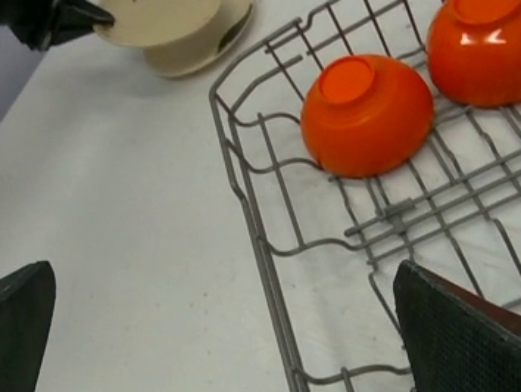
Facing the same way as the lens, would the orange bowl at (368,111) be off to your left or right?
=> Right
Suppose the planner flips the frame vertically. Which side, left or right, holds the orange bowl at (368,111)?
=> Right
